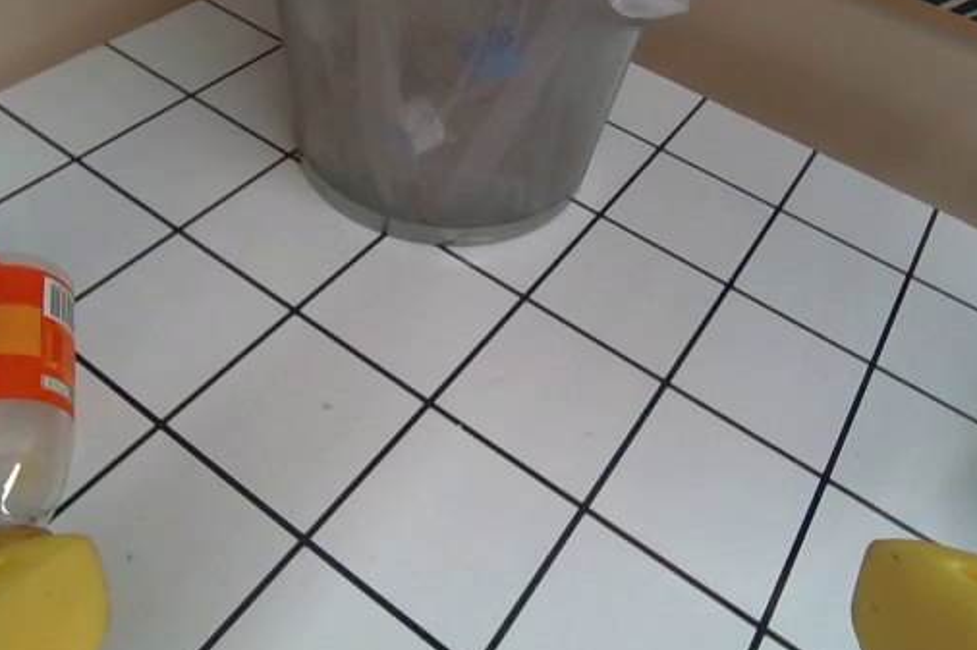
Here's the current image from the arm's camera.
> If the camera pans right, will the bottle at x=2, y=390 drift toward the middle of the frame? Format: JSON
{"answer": "no"}
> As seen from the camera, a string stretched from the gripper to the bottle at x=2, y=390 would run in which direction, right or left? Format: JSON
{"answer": "left"}
